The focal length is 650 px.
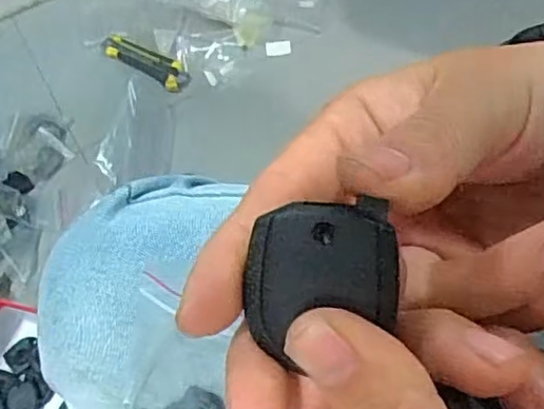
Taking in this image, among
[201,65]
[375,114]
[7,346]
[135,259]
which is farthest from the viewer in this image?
[201,65]

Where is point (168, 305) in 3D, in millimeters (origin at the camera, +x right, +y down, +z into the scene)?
(-38, 37, 237)

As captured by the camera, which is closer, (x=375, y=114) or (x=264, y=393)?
(x=264, y=393)

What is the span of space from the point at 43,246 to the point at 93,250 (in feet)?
1.765

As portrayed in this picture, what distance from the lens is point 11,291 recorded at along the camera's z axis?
71.7 centimetres

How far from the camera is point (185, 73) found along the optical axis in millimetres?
839

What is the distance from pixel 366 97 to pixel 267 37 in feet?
2.353

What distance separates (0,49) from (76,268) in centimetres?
74.6

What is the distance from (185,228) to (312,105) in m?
0.626

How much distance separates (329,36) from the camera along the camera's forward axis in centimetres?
87.7

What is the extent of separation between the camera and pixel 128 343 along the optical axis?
0.240 meters

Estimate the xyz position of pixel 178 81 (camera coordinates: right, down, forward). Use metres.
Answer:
(-0.121, -0.160, 0.838)

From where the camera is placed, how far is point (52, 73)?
865 mm

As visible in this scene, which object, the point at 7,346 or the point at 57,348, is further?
the point at 7,346

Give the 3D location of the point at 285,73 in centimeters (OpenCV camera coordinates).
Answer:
(1.7, -17.5, 85.8)

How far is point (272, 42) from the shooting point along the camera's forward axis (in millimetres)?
858

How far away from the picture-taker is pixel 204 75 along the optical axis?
33.09 inches

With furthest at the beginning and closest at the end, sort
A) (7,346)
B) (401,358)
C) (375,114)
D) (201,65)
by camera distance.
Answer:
(201,65) > (7,346) > (375,114) > (401,358)

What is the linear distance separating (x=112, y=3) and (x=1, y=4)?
0.156 metres

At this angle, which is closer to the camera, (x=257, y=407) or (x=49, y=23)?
(x=257, y=407)

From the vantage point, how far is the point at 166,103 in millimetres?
821

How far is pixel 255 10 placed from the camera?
85.2cm

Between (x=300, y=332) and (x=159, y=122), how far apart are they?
2.316 ft
